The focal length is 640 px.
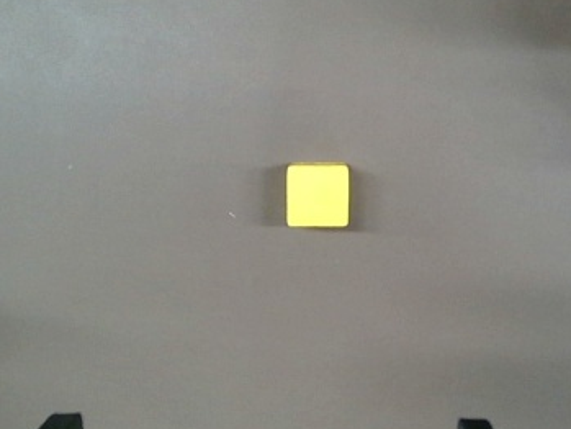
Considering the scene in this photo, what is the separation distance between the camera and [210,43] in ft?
1.805

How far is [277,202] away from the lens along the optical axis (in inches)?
22.29

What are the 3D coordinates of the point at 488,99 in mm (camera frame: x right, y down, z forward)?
(177, -101, 541)

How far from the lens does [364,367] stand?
22.93 inches

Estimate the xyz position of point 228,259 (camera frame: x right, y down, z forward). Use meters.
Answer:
(-0.051, 0.040, 0.576)

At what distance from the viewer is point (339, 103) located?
55.0 cm

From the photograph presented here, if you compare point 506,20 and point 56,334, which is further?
point 56,334

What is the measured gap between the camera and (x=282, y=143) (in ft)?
1.832

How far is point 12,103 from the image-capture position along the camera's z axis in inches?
22.38

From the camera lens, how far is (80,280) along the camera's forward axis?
58.7cm

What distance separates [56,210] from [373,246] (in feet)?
0.942

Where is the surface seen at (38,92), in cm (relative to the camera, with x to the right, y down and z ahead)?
(-21.7, -10.8, 56.6)

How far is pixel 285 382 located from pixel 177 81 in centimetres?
28.9

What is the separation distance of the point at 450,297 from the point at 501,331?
57 mm

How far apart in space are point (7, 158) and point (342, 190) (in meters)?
0.303

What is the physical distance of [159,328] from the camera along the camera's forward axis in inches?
23.19

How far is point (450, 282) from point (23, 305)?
391mm

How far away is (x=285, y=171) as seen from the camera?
562 millimetres

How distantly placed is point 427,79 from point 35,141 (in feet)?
1.151

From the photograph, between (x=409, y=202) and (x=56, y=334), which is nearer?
(x=409, y=202)
